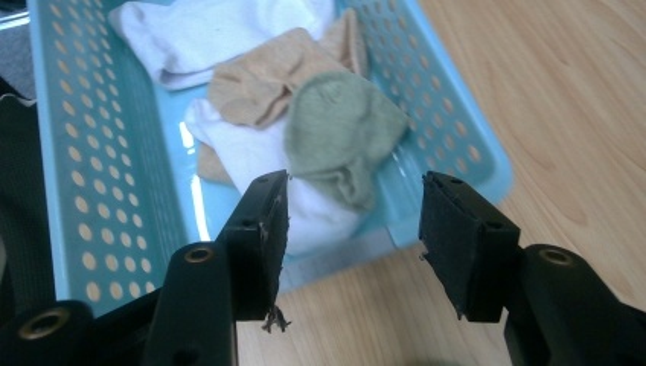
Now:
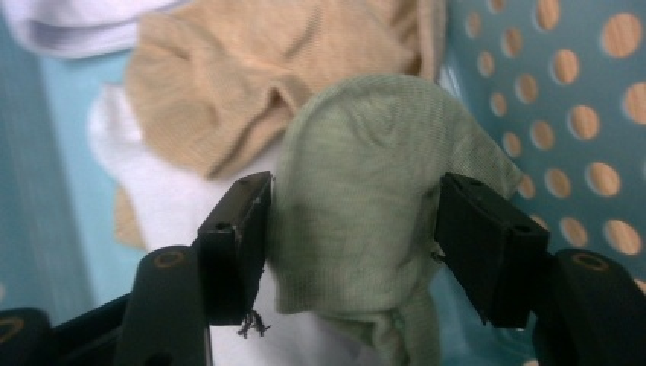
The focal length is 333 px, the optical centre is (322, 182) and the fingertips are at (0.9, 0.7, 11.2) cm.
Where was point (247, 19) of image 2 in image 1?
[269, 61]
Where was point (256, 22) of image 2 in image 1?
[274, 60]
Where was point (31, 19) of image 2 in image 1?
[163, 68]
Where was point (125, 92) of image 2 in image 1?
[207, 100]
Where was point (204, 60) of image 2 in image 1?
[248, 80]
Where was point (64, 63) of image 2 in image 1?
[170, 93]
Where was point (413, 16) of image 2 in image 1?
[349, 55]
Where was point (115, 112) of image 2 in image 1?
[201, 109]
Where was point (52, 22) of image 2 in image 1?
[170, 70]
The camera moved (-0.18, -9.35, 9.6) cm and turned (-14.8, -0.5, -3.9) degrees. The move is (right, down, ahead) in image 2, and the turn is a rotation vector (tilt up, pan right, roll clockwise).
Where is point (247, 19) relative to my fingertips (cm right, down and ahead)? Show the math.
Match in image 1: (269, 61)
Lens distortion: small
Corrected for the turn = (269, 61) rotated by (14.8, 0.5, 3.9) degrees = (277, -53)
Parallax in y = -53 − 19 = -72 px
Pixels from centre = -53 − 182 = -235 px
Depth = (focal length × move down − pixels from centre × move ahead) ÷ parallax = (333 × (-9.35) − (-235) × 9.6) ÷ (-72) = (-3113.55 − (-2256)) ÷ (-72) = -857.55 ÷ (-72) = 11.9 cm
Right of the camera = (x − centre x) × depth ÷ focal length = (247 − 322) × 11.9 ÷ 333 = -2.7 cm
Down from the camera = (y − centre y) × depth ÷ focal length = (19 − 182) × 11.9 ÷ 333 = -5.8 cm
Offset = (right, down, depth) − fingertips = (-2.7, -5.8, 11.9) − (0.9, 0.7, 11.2) = (-3.6, -6.5, 0.7) cm
Would the fingertips close on that exact spot? no
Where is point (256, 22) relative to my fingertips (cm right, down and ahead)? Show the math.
Match in image 1: (274, 60)
Lens distortion: small
Corrected for the turn = (274, 60) rotated by (14.8, 0.5, 3.9) degrees = (283, -54)
Parallax in y = -54 − 22 = -76 px
Pixels from centre = -54 − 182 = -236 px
Depth = (focal length × move down − pixels from centre × move ahead) ÷ parallax = (333 × (-9.35) − (-236) × 9.6) ÷ (-76) = (-3113.55 − (-2265.6)) ÷ (-76) = -847.95 ÷ (-76) = 11.2 cm
Right of the camera = (x − centre x) × depth ÷ focal length = (256 − 322) × 11.2 ÷ 333 = -2.2 cm
Down from the camera = (y − centre y) × depth ÷ focal length = (22 − 182) × 11.2 ÷ 333 = -5.4 cm
Offset = (right, down, depth) − fingertips = (-2.2, -5.4, 11.2) − (0.9, 0.7, 11.2) = (-3.1, -6.1, 0.0) cm
Would the fingertips close on that exact spot? no
